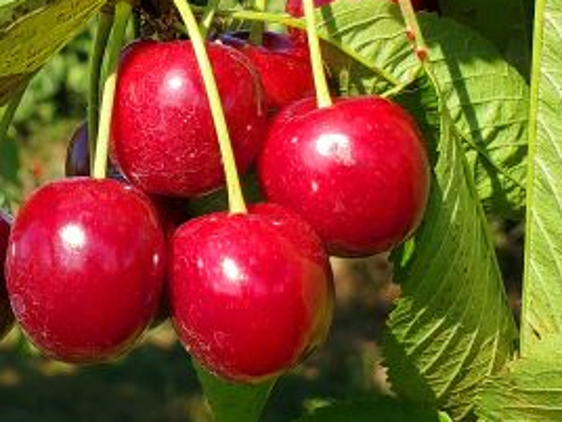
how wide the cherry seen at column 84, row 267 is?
That'd be about 0.8 inches.
